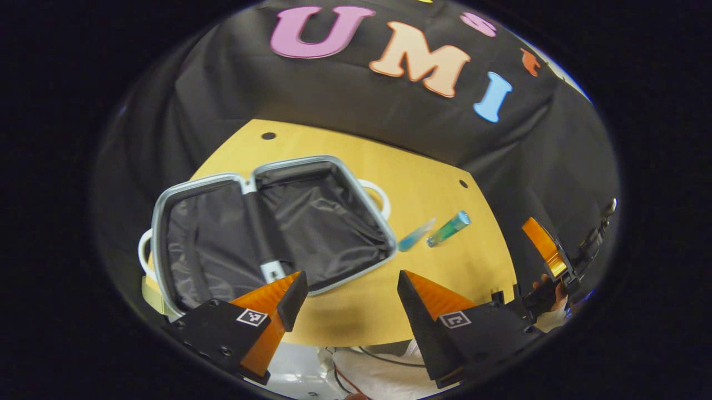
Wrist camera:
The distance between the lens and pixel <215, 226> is 266 mm.
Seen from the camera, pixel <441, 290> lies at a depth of 99 mm.
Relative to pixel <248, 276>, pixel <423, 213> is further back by 270 mm.
